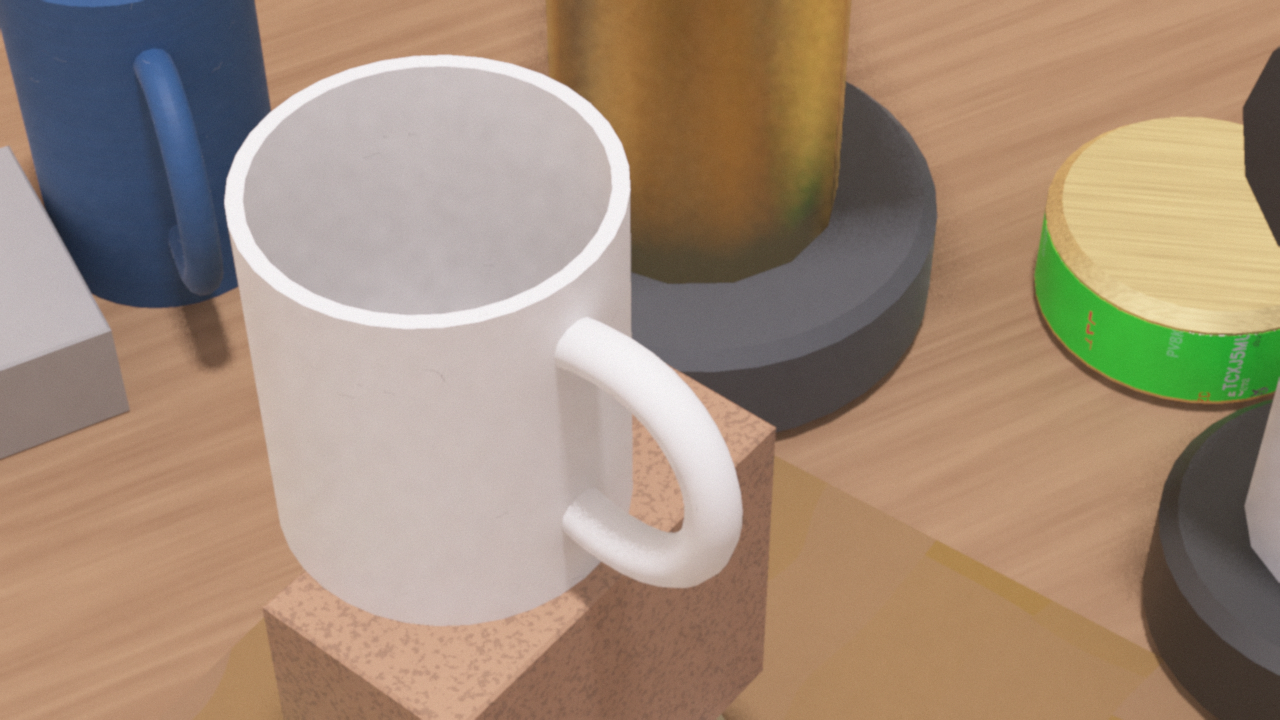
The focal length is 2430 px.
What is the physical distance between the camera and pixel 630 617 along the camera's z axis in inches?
18.76

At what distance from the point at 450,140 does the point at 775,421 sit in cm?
20.4

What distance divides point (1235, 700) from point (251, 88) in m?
0.300

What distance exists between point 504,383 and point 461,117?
0.065 metres

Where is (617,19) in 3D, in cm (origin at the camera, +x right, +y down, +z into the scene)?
(-0.5, -8.1, 58.1)

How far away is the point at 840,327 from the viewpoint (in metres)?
0.628

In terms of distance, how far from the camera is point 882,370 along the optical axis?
25.74 inches

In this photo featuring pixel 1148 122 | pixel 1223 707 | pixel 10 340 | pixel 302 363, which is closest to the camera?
pixel 302 363

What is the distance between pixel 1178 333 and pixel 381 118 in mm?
265

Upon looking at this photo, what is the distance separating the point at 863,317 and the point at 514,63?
0.580ft

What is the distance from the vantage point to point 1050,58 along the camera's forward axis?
756 mm

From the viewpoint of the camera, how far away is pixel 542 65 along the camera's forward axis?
2.476ft

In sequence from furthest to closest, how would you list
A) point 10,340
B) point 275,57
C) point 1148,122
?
point 275,57 → point 1148,122 → point 10,340

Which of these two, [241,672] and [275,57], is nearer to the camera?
[241,672]

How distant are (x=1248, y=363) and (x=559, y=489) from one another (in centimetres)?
26.7

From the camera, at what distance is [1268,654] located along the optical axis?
1.823ft

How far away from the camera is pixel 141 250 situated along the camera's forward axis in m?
0.666

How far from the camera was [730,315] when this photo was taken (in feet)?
2.063

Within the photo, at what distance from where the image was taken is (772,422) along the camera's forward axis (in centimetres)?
63.9

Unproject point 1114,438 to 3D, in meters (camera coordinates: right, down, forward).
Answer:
(0.126, 0.021, 0.647)

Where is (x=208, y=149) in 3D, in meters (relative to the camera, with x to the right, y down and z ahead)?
(-0.115, -0.056, 0.649)

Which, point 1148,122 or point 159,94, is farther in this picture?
point 1148,122

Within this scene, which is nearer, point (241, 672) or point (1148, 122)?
point (241, 672)
